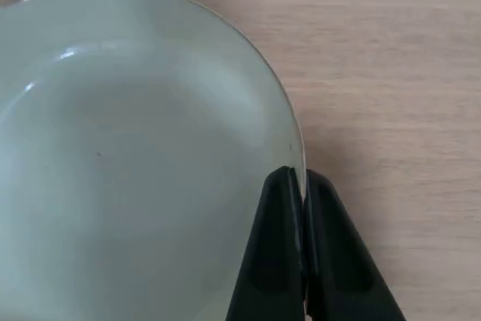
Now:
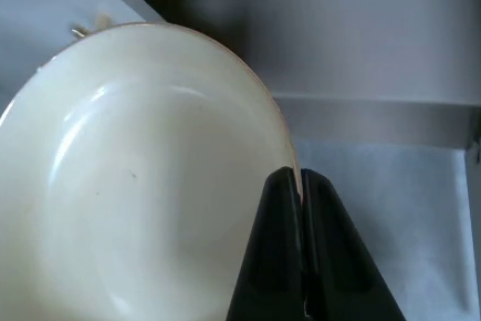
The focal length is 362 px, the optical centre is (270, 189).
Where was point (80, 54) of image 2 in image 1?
moved
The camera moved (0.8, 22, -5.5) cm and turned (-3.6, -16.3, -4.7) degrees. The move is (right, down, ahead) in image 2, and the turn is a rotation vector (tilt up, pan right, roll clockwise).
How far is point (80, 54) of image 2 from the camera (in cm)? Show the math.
In image 1: it moved, so can't triangulate
Depth by eye ≈ 15.2 cm
